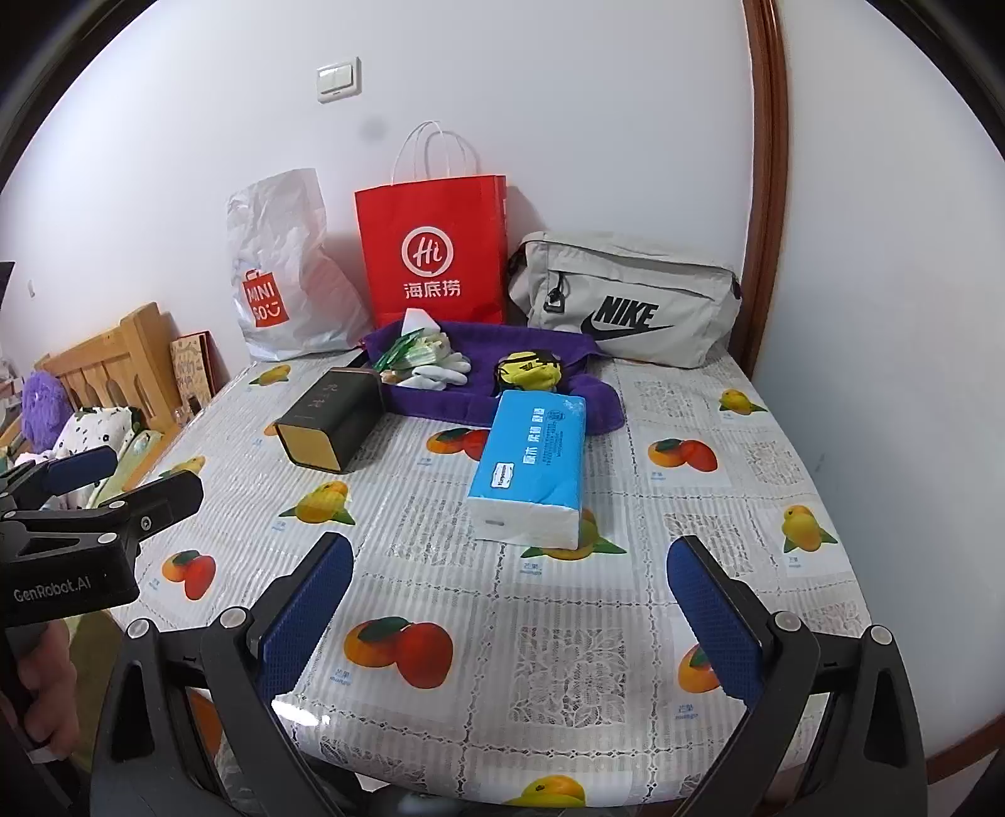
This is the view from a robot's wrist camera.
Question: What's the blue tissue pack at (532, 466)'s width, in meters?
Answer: 0.087 m.

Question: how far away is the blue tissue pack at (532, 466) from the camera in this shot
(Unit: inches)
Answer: 12.3 in.

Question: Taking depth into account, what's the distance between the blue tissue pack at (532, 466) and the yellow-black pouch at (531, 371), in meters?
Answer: 0.163 m.

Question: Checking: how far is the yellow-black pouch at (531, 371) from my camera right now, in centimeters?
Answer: 44.5 cm.

